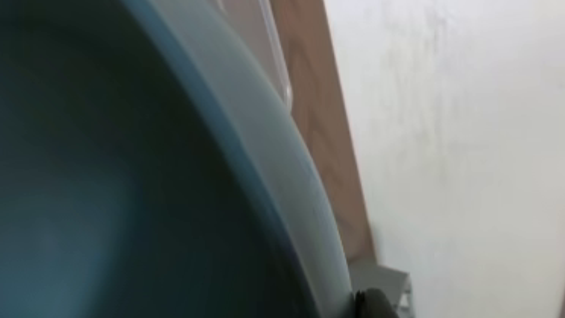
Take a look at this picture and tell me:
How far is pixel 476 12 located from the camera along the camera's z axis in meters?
0.54

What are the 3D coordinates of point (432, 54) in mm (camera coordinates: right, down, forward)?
(191, -134, 607)

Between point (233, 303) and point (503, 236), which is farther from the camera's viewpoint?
point (503, 236)

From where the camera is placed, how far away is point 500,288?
2.969ft

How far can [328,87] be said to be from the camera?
67.0 centimetres

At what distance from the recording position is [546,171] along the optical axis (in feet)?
2.18

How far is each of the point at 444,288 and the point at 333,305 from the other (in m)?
0.99

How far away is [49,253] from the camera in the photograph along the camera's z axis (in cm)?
13.1

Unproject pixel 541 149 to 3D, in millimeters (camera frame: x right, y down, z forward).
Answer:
(357, -12, 642)

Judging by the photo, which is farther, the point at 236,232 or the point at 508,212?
the point at 508,212

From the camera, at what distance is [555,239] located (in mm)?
754

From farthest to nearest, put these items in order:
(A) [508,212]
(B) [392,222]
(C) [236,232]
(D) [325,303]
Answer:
(B) [392,222]
(A) [508,212]
(C) [236,232]
(D) [325,303]

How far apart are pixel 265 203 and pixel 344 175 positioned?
709 mm

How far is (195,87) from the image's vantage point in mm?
61

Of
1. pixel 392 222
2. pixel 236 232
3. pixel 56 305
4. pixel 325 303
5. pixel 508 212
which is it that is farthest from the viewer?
pixel 392 222

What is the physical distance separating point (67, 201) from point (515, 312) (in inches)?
39.83

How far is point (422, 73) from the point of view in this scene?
0.63 meters

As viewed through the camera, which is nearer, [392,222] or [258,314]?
[258,314]

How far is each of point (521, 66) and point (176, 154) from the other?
1.873ft

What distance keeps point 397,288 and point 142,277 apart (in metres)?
0.74

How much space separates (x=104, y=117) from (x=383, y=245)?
886mm

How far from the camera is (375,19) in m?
0.60

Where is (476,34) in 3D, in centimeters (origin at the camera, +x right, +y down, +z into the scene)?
(23.2, -14.9, 56.3)
